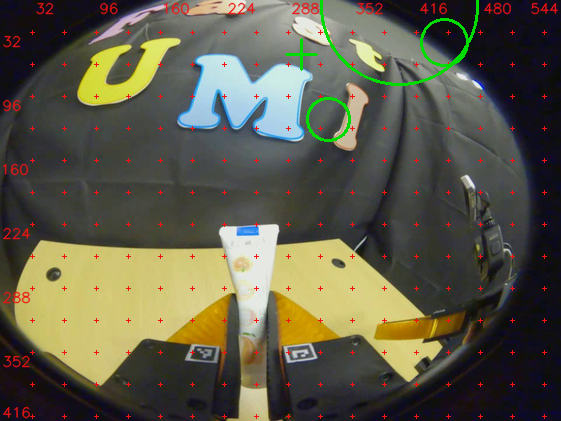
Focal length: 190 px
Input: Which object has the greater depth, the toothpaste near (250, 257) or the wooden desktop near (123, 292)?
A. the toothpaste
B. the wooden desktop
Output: B.
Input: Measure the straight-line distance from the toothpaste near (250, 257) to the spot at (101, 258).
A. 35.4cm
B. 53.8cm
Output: B.
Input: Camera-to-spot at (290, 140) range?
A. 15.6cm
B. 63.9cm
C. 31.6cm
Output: B.
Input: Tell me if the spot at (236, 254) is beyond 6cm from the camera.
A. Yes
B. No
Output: A.
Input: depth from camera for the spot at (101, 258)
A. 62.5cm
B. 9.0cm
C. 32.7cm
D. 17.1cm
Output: C.
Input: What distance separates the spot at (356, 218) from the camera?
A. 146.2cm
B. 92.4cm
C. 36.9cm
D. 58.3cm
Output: B.
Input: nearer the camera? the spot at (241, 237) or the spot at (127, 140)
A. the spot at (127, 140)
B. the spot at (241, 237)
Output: B.
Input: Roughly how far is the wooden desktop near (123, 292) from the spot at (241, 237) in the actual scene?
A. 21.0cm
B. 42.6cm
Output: B.
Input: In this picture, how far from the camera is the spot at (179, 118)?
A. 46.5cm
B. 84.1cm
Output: A.
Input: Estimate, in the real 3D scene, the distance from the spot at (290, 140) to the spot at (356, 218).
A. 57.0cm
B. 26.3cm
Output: A.
